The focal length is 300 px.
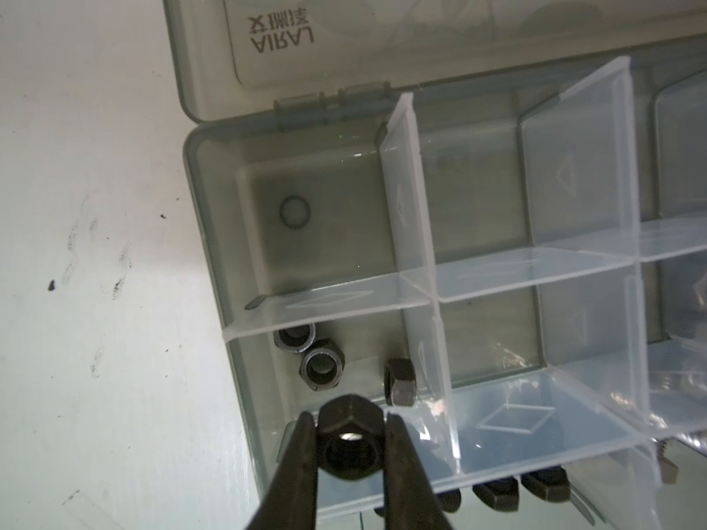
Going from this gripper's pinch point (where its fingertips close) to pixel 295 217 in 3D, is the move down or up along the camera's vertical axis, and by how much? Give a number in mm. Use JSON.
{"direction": "up", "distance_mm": 73}

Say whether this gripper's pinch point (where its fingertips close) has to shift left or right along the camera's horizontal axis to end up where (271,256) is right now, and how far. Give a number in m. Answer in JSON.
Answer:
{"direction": "left", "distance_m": 0.042}

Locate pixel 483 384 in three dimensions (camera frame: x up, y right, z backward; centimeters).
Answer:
(-6.2, 7.2, -16.4)

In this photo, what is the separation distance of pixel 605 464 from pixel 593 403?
0.103 feet

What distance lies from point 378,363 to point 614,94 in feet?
0.469

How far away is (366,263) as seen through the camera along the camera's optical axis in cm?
15.5

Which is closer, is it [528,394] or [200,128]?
[200,128]

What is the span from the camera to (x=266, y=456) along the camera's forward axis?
0.386ft

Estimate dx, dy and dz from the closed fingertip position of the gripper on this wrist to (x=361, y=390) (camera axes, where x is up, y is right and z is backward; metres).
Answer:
(-0.014, 0.005, -0.067)

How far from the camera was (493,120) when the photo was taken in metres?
0.149

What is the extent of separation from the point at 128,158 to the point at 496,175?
7.30 inches

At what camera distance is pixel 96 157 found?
14.4 cm

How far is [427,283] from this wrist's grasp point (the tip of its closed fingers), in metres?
0.052

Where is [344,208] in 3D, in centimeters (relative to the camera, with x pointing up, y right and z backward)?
(2.7, -0.5, -15.2)

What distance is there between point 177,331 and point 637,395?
0.206 m

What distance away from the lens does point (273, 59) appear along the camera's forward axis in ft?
0.408

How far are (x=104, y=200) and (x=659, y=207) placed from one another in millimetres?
292

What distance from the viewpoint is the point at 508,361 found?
6.57 inches

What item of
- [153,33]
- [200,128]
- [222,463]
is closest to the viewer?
[200,128]

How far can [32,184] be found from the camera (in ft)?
0.469

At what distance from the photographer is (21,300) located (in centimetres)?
14.8

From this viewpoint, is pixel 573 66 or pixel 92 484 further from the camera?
pixel 92 484

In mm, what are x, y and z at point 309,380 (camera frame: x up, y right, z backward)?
(-55, -22, -150)

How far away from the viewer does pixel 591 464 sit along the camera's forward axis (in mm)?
149

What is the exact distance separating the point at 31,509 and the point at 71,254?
0.435 feet

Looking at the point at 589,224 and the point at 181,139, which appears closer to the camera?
the point at 589,224

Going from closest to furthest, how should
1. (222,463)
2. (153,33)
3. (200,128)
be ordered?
(200,128) → (153,33) → (222,463)
